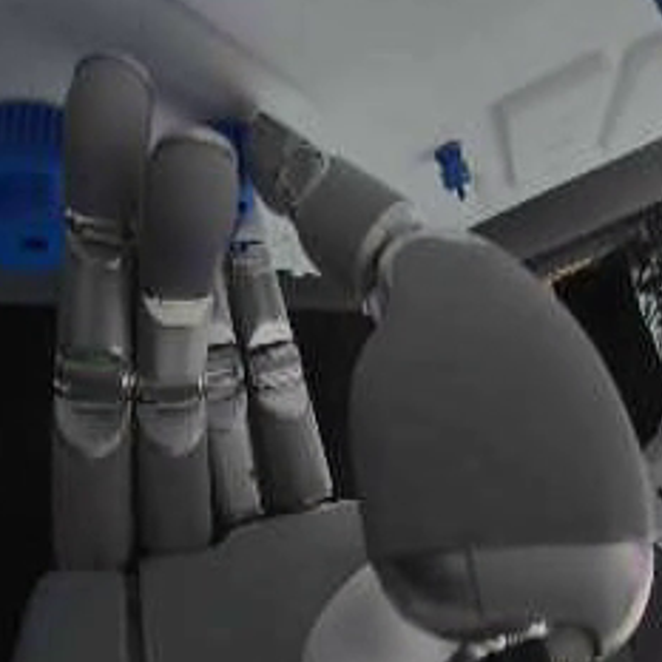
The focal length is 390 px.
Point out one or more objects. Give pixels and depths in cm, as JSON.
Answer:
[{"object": "ribbed blue gear", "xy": [9, 183], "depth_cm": 8.0}]

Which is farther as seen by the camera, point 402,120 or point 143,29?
point 402,120

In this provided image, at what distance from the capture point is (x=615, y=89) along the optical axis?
0.138 metres

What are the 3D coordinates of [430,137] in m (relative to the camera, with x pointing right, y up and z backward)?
(0.043, 0.066, -0.153)

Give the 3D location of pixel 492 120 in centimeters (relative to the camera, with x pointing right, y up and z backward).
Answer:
(7.3, 7.4, -15.2)

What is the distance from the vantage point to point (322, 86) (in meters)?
0.107

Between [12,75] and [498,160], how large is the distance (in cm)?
21.5

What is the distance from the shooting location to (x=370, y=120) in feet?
0.431

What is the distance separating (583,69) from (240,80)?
134mm

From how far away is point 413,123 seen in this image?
140 millimetres

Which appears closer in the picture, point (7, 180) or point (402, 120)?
point (7, 180)

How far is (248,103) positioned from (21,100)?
65mm

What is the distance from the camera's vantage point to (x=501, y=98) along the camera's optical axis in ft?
0.446

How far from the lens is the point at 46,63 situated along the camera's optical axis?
0.219 ft

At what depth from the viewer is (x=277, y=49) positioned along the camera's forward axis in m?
0.089

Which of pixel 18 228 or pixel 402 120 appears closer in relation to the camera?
pixel 18 228

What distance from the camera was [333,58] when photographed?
97 mm

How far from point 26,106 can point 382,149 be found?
0.129 m
